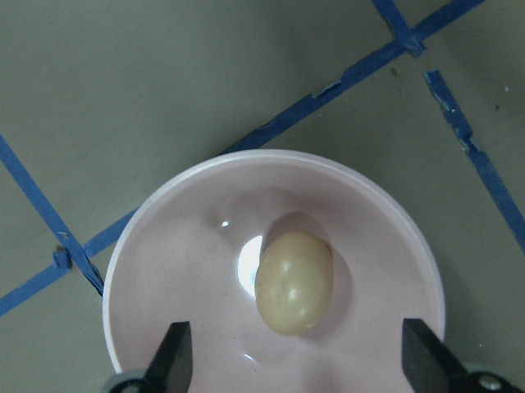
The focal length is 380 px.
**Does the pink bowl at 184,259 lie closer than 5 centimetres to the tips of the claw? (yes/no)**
no

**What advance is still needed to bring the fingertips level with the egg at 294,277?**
approximately 3.3 centimetres

